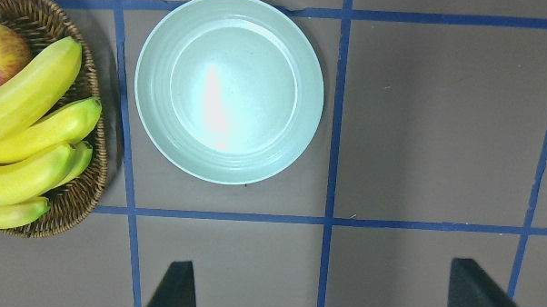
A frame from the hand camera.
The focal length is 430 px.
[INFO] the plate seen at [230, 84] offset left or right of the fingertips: left 3.3 inches
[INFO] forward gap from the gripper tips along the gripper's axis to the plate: 12.4 inches
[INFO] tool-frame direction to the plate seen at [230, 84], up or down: up
